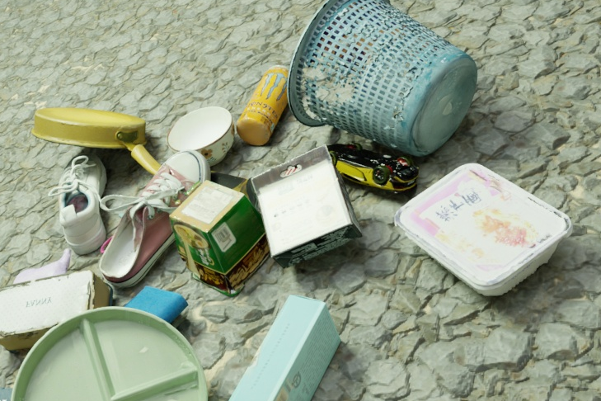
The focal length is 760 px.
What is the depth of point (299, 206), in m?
0.962
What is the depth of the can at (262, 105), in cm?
125.2
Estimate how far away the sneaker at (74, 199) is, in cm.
125.0
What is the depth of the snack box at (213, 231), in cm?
103.5
